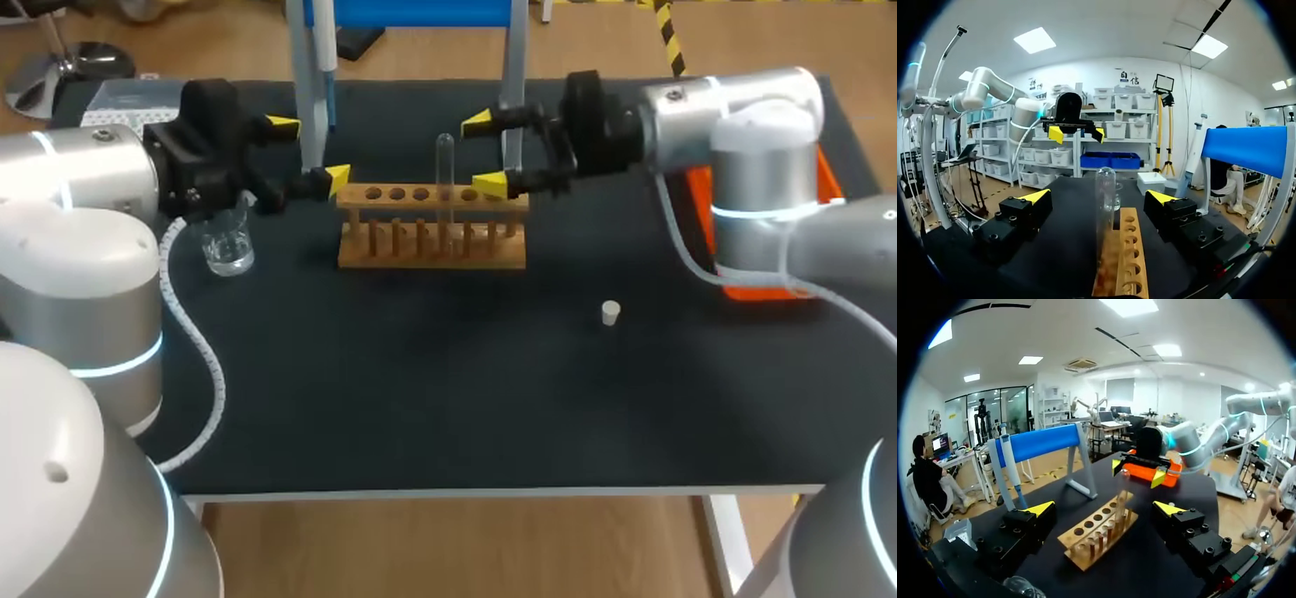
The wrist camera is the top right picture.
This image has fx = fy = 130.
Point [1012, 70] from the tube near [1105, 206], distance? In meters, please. 3.718
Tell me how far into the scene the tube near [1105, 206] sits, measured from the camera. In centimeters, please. 12.5
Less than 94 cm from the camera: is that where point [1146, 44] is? no
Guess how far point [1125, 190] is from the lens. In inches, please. 22.0
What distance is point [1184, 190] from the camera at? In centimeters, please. 25.8
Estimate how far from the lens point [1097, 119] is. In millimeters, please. 2252
